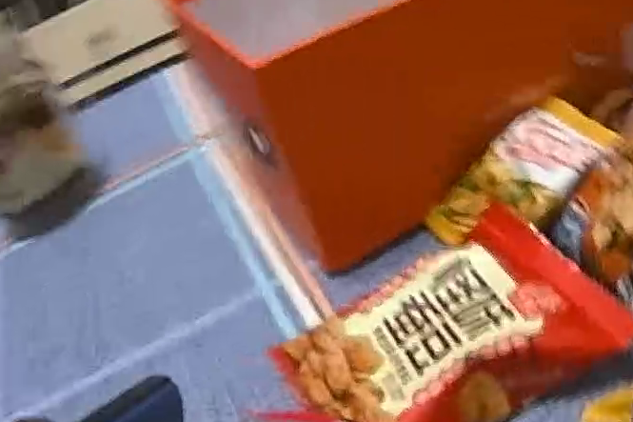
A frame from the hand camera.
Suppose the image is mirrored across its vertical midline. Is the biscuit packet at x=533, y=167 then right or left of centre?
left
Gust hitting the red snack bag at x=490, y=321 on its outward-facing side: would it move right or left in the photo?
left
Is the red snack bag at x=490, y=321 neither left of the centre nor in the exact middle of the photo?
yes
